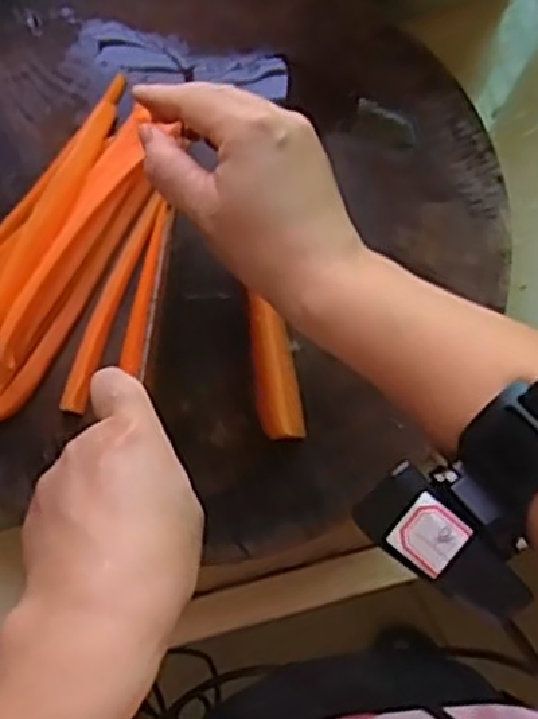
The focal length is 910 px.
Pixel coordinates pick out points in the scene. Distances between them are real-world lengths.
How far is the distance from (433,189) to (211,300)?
145 mm

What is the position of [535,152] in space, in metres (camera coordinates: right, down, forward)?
(0.169, -0.131, 0.580)

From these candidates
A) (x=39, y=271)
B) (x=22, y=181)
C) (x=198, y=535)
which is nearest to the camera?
(x=198, y=535)

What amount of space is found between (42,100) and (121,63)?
0.172 ft

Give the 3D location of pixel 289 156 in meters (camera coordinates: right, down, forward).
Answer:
(0.009, -0.089, 0.396)

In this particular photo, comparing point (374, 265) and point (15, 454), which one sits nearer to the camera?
point (374, 265)

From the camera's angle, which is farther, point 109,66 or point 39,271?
point 109,66

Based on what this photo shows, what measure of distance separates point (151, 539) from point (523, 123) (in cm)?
38.8

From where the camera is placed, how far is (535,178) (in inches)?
22.77

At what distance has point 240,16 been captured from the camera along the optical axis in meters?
0.551

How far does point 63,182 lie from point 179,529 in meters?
0.226

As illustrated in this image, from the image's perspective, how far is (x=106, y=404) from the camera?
0.387m

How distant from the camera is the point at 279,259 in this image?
1.294 feet

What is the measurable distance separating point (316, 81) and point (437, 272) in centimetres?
13.5

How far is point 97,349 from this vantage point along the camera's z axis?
487mm

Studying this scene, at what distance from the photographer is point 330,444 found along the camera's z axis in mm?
491

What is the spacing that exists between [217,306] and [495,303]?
0.159 meters

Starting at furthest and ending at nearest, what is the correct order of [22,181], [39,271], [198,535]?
[22,181]
[39,271]
[198,535]

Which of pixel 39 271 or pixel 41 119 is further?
pixel 41 119

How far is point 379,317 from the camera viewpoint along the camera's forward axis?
0.374m

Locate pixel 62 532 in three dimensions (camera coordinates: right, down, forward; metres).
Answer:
(-0.080, 0.067, 0.348)

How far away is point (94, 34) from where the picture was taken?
21.49 inches

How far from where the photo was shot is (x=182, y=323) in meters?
0.496
